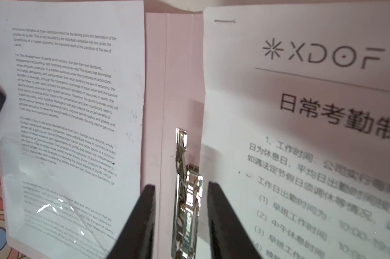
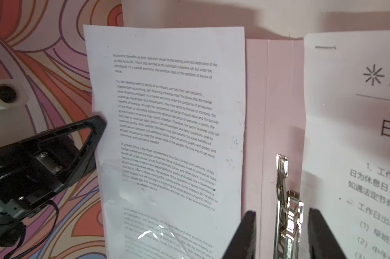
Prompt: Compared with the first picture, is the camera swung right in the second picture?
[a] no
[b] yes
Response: [a] no

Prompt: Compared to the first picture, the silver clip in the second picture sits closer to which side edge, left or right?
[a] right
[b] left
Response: [a] right

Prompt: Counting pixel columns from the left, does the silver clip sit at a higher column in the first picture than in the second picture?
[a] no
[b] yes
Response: [a] no

